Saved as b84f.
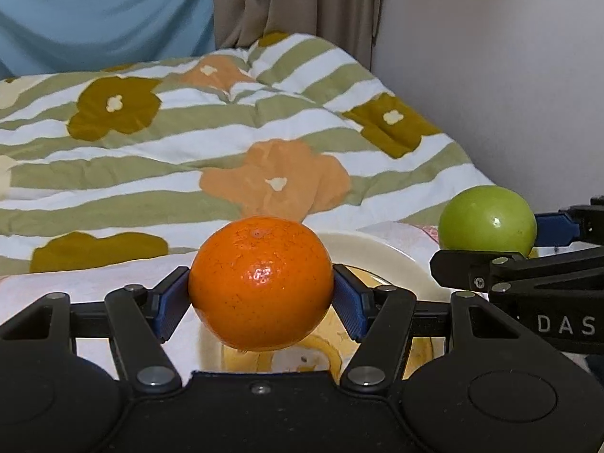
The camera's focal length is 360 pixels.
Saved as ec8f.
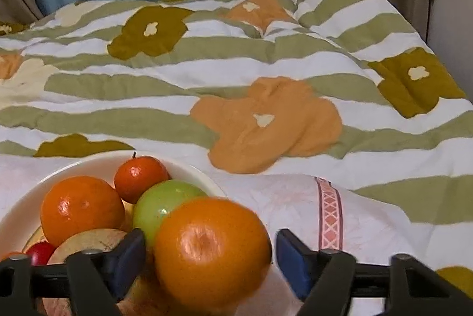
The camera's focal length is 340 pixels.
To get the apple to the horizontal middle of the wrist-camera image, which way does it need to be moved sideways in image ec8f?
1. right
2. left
1
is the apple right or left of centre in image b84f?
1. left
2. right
2
